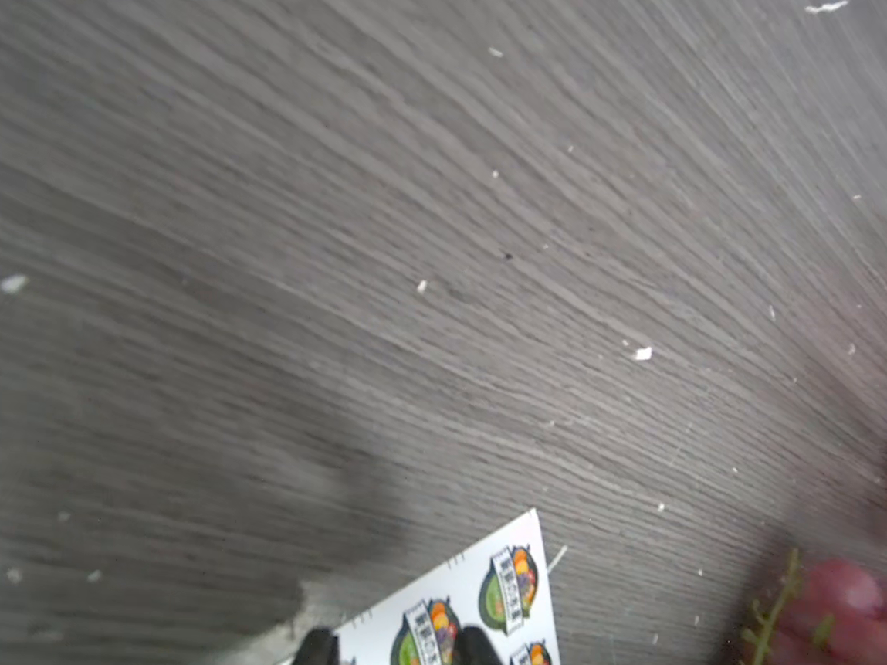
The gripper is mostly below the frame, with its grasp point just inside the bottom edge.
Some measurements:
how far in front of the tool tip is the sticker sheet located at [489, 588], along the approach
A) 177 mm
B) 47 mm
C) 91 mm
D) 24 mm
D)
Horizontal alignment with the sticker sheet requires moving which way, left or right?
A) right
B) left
A)
